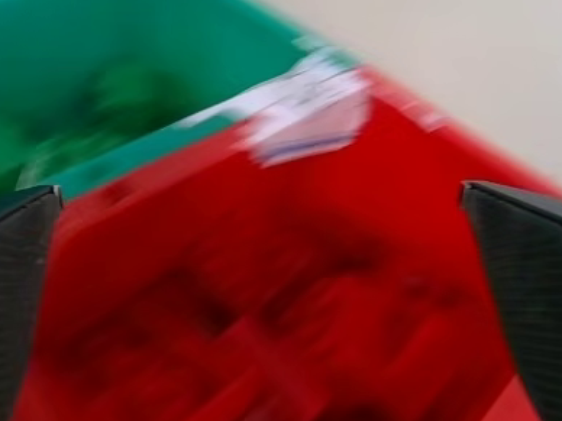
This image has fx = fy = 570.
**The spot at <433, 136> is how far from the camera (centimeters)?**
22.2 cm

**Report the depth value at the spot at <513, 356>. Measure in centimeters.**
9.5 cm

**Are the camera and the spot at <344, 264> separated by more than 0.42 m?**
No

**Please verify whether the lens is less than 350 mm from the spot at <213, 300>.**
Yes

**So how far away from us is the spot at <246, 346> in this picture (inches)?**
7.1 in

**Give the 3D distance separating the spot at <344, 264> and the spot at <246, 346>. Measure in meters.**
0.058 m

